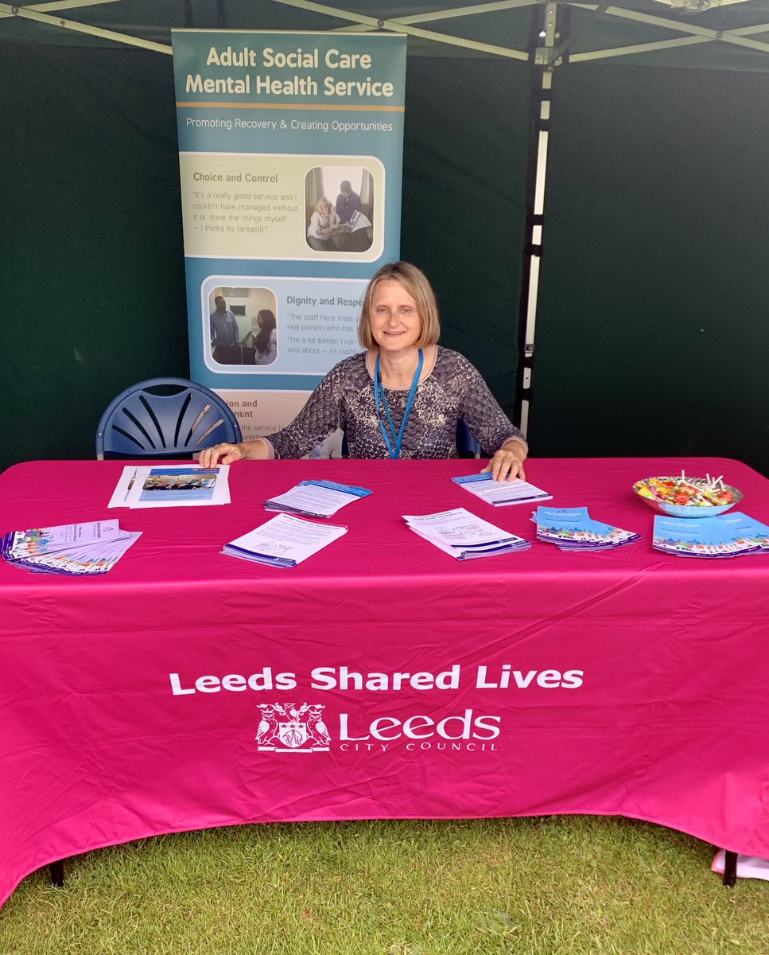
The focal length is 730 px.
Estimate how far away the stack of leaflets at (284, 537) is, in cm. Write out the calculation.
Endpoints: (222, 552), (346, 528)
Actual size ≈ 25.6 cm
Apparent size = √((346 − 222)² + (552 − 528)²) = 126 px
Distance from the camera = focal length × actual size ÷ apparent size = 730 × 25.6 ÷ 126 = 148.3 cm
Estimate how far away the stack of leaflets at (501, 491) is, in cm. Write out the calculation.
Endpoints: (452, 478), (550, 500)
Actual size ≈ 25.0 cm
Apparent size = √((550 − 452)² + (500 − 478)²) = 100 px
Distance from the camera = focal length × actual size ÷ apparent size = 730 × 25.0 ÷ 100 = 182.5 cm
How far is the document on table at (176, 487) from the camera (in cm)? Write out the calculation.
Endpoints: (114, 488), (228, 485)
Actual size ≈ 28.2 cm
Apparent size = √((228 − 114)² + (488 − 485)²) = 114 px
Distance from the camera = focal length × actual size ÷ apparent size = 730 × 28.2 ÷ 114 = 180.6 cm
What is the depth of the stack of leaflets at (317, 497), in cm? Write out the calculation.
Endpoints: (271, 498), (363, 498)
Actual size ≈ 21.9 cm
Apparent size = 363 − 271 = 92 px
Distance from the camera = focal length × actual size ÷ apparent size = 730 × 21.9 ÷ 92 = 173.8 cm
